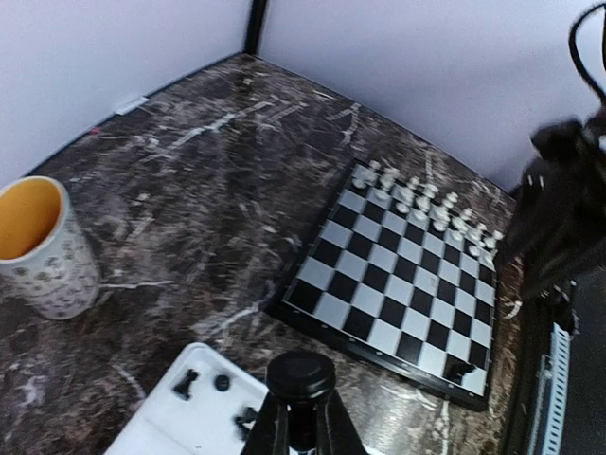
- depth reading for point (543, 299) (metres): 0.42
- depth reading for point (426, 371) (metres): 0.30
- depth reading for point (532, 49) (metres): 0.43
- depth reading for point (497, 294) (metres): 0.39
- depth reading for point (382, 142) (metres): 0.56
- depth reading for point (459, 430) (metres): 0.28
